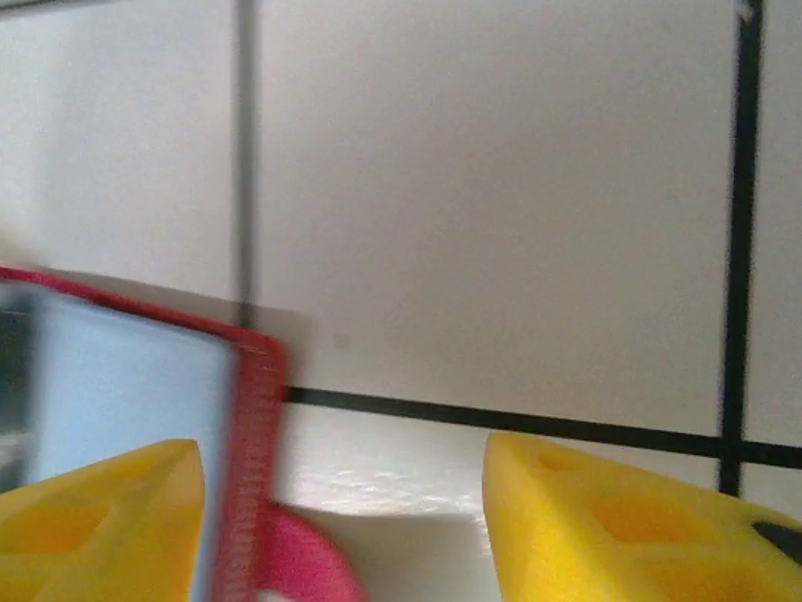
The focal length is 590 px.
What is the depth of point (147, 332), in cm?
14.0
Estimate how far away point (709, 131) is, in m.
0.104
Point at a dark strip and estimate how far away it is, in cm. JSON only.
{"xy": [635, 438], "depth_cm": 11.0}
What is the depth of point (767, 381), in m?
0.102
